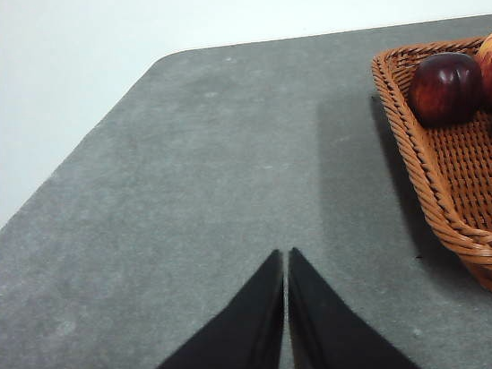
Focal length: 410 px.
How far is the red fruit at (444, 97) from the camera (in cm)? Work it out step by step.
Actual span ≈ 6.2 cm
Edges: (441, 53), (447, 123)
Span in pixels = √((447 − 441)² + (123 − 53)²) = 70 px
Depth = focal length × actual span / span in pixels = 410 × 6.2 / 70 = 36.3 cm
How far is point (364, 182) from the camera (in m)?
0.339
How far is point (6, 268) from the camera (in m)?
0.308
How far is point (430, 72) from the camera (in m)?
0.348
